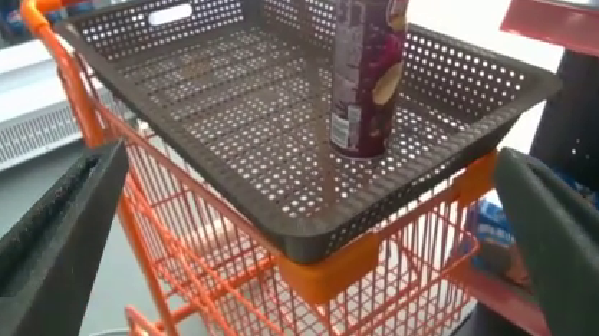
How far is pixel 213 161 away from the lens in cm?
37.6

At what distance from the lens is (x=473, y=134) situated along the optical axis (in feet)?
1.369

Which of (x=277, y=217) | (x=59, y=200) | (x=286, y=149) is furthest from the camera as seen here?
(x=286, y=149)

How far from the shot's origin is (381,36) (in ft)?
1.321

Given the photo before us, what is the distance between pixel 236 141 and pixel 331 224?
243 mm

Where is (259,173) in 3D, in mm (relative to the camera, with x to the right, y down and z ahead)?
(-44, 6, 503)

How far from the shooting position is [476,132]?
0.419 m

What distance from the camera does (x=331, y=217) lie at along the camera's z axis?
338 millimetres

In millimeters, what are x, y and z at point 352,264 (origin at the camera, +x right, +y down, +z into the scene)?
(42, 78, 380)

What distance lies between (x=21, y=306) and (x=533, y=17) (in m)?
0.548

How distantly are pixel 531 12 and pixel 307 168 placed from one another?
28.1 cm

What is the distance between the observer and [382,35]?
40.2cm

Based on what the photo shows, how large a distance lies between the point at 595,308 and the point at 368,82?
0.357 metres

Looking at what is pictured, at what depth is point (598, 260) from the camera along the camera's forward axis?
0.091 meters

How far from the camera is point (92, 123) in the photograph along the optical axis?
59.7 centimetres

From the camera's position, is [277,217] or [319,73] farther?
[319,73]

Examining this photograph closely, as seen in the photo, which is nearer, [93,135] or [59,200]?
[59,200]
